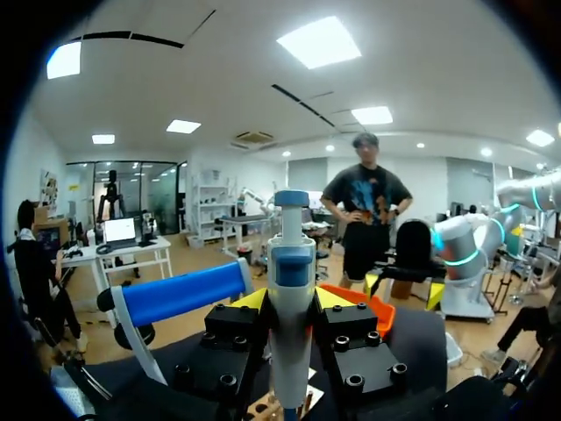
What distance separates the point at (133, 247) from the camera?
Options: 1.24 m | 4.46 m | 2.36 m | 8.44 m
=> 1.24 m
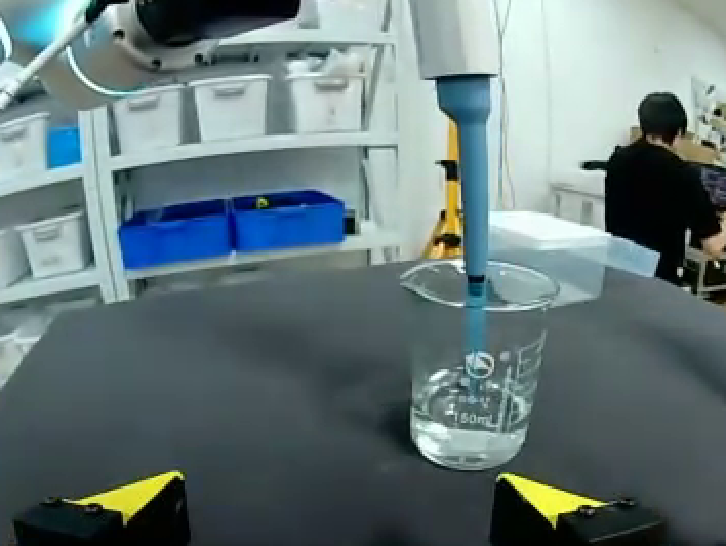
What distance separates the point at (679, 540) from the camera?
Options: 0.21 m | 0.12 m
=> 0.12 m
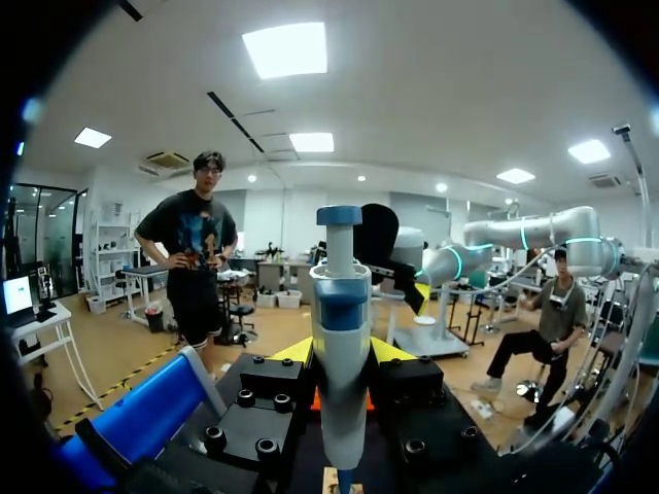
What distance separates the point at (515, 309) from the camera?
Options: 3.45 m | 2.12 m
=> 3.45 m
